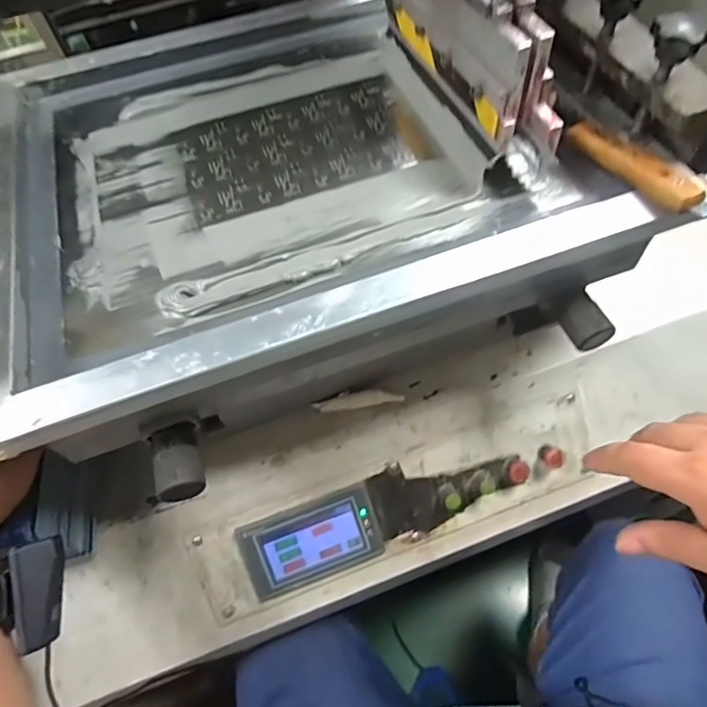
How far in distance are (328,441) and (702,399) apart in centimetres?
43.5

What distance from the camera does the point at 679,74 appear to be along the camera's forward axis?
353 mm

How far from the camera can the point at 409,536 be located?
571 mm

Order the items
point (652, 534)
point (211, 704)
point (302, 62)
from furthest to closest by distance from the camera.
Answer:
1. point (211, 704)
2. point (302, 62)
3. point (652, 534)

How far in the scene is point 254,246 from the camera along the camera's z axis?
15.55 inches

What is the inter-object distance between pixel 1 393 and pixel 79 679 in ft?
1.250

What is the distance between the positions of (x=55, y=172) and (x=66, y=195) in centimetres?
4.1

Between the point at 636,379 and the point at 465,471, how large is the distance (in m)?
0.220

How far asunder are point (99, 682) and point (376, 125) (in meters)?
0.613

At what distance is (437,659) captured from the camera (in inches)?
43.88

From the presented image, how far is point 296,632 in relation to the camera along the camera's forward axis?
64.6cm

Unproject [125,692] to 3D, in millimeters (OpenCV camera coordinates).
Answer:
(-219, 323, 518)

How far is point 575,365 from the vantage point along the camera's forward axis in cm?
57.5

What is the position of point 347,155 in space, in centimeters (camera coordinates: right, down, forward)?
(-0.5, -17.3, 44.0)

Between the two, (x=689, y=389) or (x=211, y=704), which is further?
(x=211, y=704)

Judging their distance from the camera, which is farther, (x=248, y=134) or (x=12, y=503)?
(x=248, y=134)

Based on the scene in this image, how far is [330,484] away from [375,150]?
327 mm

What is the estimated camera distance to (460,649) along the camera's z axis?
1.123 m

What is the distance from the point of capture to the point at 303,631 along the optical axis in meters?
0.647

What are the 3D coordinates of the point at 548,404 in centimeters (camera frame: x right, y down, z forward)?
(21.3, 5.3, 56.8)

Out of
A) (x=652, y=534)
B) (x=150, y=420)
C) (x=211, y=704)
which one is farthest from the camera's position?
(x=211, y=704)

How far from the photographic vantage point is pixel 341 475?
53.6 cm

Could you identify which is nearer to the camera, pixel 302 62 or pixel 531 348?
pixel 302 62
